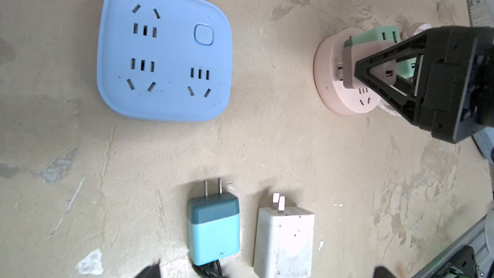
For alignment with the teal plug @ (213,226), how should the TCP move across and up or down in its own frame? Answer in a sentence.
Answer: The sideways and vertical offset from the gripper's axis to the teal plug @ (213,226) is 4.7 cm left and 7.8 cm down.
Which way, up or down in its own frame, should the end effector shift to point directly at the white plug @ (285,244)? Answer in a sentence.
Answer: To aim directly at the white plug @ (285,244), the end effector must shift, in its own frame, down.
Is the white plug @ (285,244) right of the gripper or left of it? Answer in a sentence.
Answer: With respect to the fingers, the white plug @ (285,244) is located on the right.
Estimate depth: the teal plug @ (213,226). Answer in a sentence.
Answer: Measured from the camera, the teal plug @ (213,226) is 19.5 cm away.
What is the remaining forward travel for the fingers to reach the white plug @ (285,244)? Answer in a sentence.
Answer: The approach depth from the fingertips to the white plug @ (285,244) is about 8.4 cm.
